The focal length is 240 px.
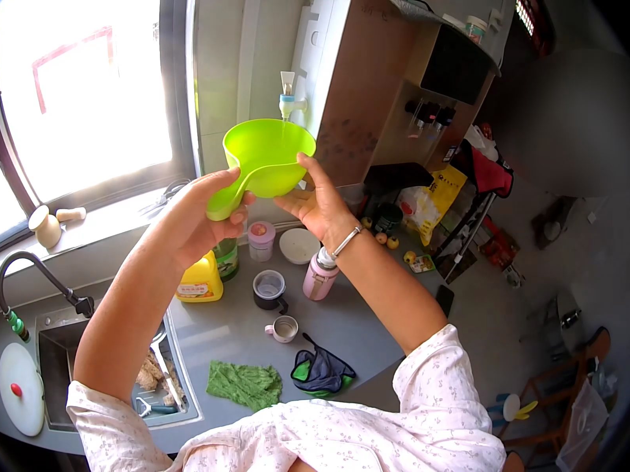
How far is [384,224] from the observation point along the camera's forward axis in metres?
0.945

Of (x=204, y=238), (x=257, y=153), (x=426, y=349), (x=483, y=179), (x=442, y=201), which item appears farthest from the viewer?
(x=442, y=201)

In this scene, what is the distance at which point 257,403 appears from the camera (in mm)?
498

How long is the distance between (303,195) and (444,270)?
2.046 m

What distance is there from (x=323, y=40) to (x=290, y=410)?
610mm

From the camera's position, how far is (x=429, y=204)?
0.854 meters

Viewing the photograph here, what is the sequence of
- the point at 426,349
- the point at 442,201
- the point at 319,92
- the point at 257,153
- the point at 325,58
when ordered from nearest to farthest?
the point at 426,349 → the point at 325,58 → the point at 319,92 → the point at 257,153 → the point at 442,201

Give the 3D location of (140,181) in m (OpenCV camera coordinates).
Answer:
(-0.554, -0.175, 0.615)

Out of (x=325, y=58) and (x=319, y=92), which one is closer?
(x=325, y=58)

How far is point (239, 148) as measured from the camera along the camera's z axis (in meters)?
0.411

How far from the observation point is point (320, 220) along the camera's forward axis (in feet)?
1.163

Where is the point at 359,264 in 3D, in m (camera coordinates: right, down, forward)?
(0.062, 0.039, 0.328)

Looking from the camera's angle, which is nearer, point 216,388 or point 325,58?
point 325,58

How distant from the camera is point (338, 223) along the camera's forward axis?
331mm

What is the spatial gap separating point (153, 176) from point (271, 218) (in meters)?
0.437

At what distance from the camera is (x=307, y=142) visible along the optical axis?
1.374 feet

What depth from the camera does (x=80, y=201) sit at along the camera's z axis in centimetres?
53.8

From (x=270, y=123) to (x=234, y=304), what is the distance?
0.947 meters

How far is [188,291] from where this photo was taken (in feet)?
1.891

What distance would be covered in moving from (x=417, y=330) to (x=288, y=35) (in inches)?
23.65

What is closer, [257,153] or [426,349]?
[426,349]

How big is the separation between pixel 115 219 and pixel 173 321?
1.142 ft

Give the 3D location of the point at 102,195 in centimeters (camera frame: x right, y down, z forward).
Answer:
(-71.4, -13.4, 57.6)
